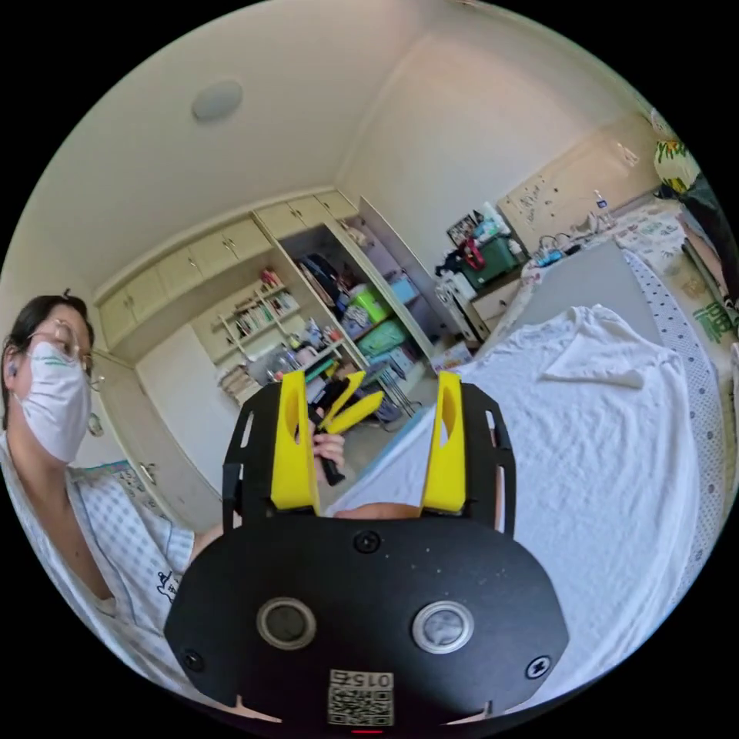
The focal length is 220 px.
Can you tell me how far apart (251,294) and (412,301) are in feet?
9.736

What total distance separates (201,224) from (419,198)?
11.499 feet

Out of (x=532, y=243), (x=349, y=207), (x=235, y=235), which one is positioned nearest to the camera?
(x=532, y=243)

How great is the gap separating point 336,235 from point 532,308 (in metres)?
3.348

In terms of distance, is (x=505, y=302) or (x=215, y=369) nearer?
(x=505, y=302)

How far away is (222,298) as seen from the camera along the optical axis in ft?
10.247

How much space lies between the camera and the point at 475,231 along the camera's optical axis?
2.281 m

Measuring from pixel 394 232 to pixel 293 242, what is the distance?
5.781 ft

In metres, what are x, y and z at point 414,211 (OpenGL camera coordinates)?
(0.706, 2.726, -2.964)

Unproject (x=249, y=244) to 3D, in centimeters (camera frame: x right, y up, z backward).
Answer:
(-194.7, 210.7, -278.8)

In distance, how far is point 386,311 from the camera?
3.541 m

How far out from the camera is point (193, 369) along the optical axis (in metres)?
2.811

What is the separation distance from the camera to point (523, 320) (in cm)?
101.2

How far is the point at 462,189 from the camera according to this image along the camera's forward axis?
2255 mm

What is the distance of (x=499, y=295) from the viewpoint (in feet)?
7.127

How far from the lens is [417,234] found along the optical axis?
3.220 metres

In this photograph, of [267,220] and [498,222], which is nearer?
[498,222]

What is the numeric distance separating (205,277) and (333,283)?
1.975 metres

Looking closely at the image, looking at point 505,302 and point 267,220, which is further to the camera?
point 267,220

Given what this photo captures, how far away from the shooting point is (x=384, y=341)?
3401mm

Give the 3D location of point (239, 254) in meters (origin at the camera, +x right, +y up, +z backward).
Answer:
(-2.029, 1.889, -2.707)

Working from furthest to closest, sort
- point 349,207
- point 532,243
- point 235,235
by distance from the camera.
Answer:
point 349,207 > point 235,235 > point 532,243

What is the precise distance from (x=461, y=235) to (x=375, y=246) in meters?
1.767
